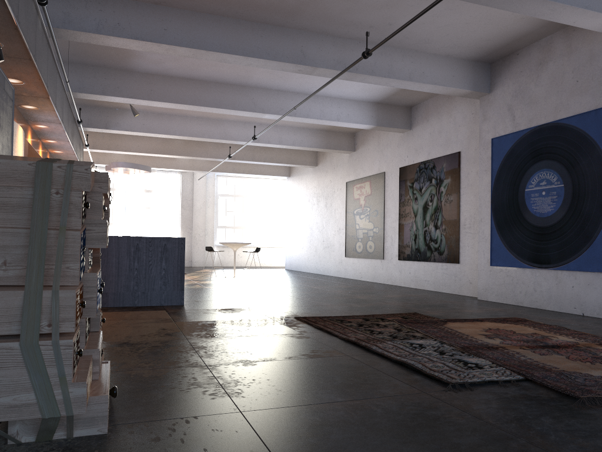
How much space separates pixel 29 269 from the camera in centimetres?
213

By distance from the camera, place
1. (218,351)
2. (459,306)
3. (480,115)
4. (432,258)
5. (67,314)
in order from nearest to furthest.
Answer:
(67,314) → (218,351) → (459,306) → (480,115) → (432,258)

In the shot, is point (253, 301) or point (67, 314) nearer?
point (67, 314)

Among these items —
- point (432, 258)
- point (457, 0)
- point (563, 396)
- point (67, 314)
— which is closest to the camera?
point (67, 314)

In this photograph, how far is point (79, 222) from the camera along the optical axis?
2.39 meters

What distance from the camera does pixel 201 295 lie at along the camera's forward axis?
347 inches

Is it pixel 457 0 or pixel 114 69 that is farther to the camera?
pixel 114 69

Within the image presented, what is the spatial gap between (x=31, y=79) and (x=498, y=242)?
6.92m

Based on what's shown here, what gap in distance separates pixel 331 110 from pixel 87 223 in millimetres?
8596

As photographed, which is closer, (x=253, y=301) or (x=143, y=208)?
(x=253, y=301)

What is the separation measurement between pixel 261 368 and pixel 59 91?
19.9ft

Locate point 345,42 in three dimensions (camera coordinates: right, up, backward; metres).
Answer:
(0.34, 2.91, -7.76)

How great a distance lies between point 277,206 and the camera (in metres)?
22.5

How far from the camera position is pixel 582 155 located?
695 centimetres

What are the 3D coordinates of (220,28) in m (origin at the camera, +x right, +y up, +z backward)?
(-1.40, 2.83, -7.07)

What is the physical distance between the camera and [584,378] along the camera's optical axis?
11.0 feet

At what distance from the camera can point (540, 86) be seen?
7691 mm

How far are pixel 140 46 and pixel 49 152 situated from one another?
4.98m

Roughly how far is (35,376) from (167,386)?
3.81 feet

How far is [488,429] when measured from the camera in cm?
246

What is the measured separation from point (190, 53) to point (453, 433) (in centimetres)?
629

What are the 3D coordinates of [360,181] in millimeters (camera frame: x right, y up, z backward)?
(981, 1484, -13855)

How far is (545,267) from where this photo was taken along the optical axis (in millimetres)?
7503
